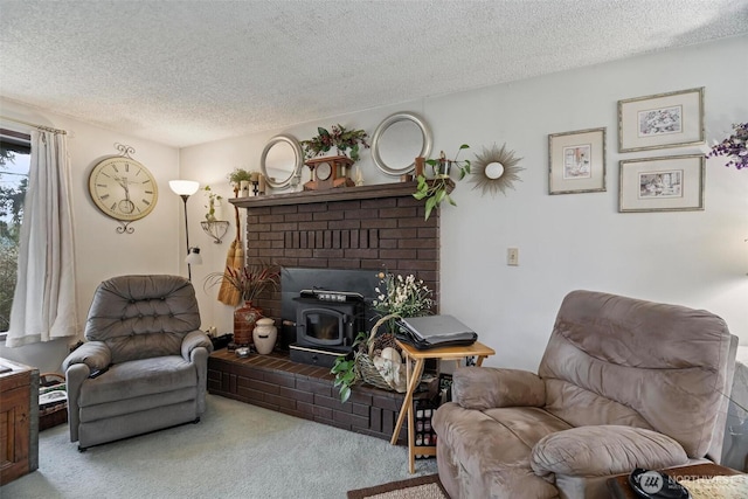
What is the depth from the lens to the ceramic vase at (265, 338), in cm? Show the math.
Opposite edges: (265, 317), (265, 355)
Actual size across the line of sight ≈ 33.0 cm
Size in the image = 355 - 317 = 38 px
Focal length ≈ 340 px
Distance from the camera = focal length × actual size / size in the image = 340 × 33.0 / 38 = 295.3 cm
